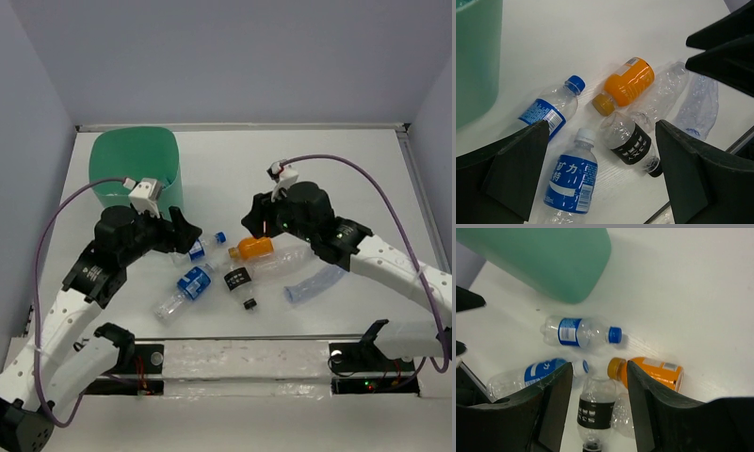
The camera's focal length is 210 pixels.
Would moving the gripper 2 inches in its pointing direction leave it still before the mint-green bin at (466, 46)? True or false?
False.
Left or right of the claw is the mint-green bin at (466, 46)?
Left.
